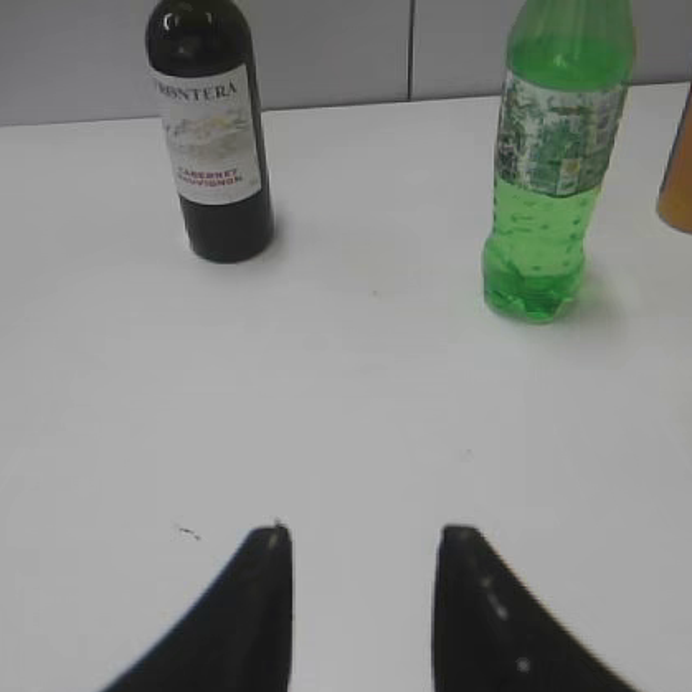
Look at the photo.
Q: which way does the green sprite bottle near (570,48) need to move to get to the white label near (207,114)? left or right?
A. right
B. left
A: B.
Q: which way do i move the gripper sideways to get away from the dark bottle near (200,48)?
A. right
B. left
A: A.
